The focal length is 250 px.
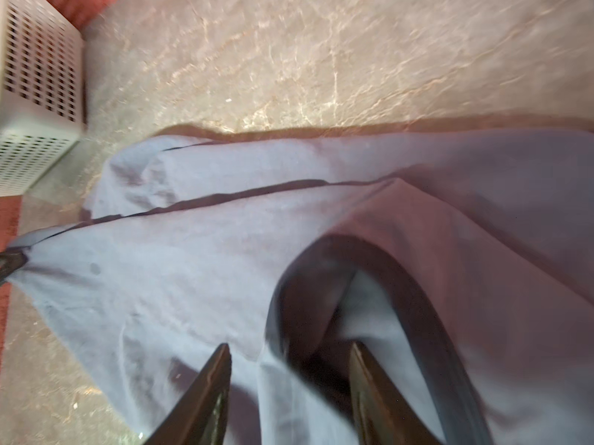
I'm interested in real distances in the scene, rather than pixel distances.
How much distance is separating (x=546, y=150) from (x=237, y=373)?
0.723 feet

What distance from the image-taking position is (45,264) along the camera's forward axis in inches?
11.58

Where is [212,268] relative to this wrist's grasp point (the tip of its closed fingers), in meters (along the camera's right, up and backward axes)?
(-0.061, 0.016, -0.096)

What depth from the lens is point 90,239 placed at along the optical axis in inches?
10.51

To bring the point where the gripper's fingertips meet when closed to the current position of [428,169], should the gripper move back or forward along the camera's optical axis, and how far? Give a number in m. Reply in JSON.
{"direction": "forward", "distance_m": 0.050}

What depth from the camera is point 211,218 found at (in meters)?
0.194

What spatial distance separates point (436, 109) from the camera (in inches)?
5.92

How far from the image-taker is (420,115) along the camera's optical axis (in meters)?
0.154

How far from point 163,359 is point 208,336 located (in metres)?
0.069

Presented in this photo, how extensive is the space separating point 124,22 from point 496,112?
0.471 meters

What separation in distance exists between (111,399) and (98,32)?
0.499m

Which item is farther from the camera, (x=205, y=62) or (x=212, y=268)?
(x=205, y=62)

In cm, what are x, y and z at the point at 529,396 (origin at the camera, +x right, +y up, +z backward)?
(9.5, -6.7, -10.8)

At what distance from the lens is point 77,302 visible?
29.2 centimetres

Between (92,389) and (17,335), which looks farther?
(17,335)

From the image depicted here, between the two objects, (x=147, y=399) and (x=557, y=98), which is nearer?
(x=557, y=98)

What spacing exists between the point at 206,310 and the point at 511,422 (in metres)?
0.182

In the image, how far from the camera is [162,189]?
24.5cm

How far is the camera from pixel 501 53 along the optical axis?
0.137 m

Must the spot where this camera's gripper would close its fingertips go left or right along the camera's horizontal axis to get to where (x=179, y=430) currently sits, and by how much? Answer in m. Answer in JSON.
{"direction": "left", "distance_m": 0.023}

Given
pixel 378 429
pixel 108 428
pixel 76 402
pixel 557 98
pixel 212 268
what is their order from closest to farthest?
1. pixel 378 429
2. pixel 557 98
3. pixel 212 268
4. pixel 108 428
5. pixel 76 402

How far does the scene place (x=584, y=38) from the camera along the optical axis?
0.402ft

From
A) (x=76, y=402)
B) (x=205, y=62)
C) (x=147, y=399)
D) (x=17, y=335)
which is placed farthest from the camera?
(x=17, y=335)

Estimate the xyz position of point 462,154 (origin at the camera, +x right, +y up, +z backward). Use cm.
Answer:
(9.0, 3.5, -14.0)

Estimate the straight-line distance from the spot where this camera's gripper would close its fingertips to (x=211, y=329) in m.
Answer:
0.117

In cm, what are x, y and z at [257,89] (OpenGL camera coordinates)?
(-3.5, 11.0, -21.7)

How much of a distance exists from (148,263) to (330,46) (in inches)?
9.10
